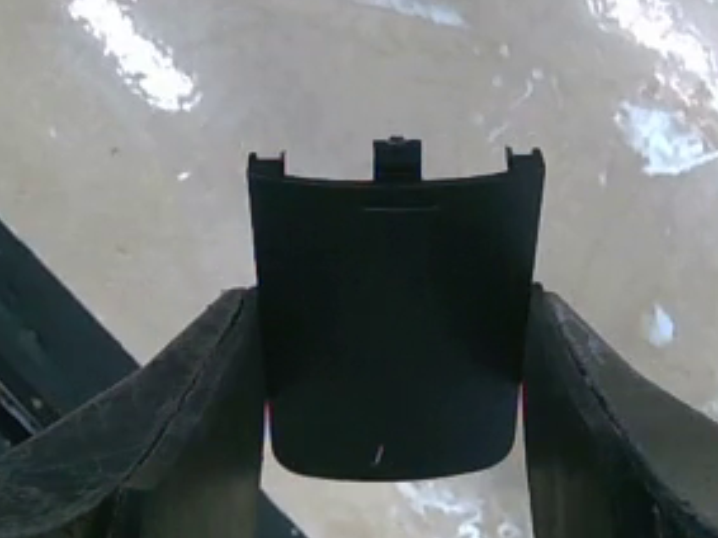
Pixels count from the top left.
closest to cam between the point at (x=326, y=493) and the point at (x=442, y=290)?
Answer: point at (x=442, y=290)
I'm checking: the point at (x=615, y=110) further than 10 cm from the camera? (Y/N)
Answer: Y
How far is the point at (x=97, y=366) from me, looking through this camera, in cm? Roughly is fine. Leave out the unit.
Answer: 27
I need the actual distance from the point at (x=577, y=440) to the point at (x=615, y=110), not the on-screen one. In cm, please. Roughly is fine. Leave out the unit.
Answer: 16
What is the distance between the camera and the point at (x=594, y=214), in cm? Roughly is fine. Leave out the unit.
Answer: 25
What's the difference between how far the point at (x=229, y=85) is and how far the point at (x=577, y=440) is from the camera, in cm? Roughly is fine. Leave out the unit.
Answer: 16
